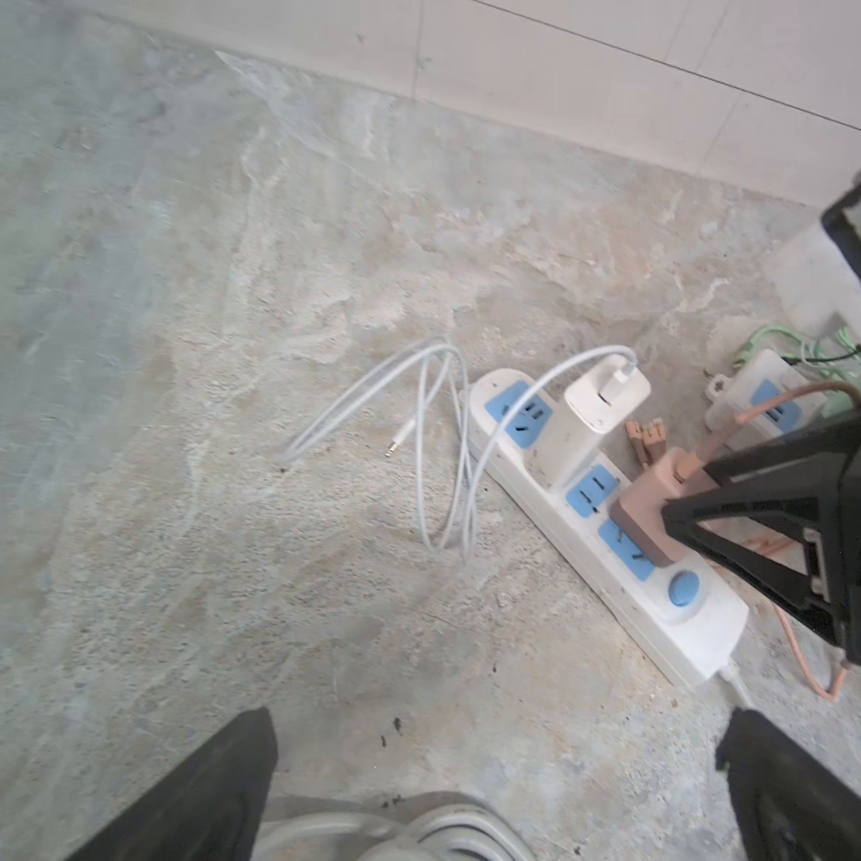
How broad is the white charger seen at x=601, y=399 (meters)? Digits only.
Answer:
0.024
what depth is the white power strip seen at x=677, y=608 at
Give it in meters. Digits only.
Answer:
0.248
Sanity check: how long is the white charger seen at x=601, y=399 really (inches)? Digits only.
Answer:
3.0
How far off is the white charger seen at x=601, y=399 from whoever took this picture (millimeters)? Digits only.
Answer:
218
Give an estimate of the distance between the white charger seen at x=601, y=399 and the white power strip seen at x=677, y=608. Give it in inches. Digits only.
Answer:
4.4
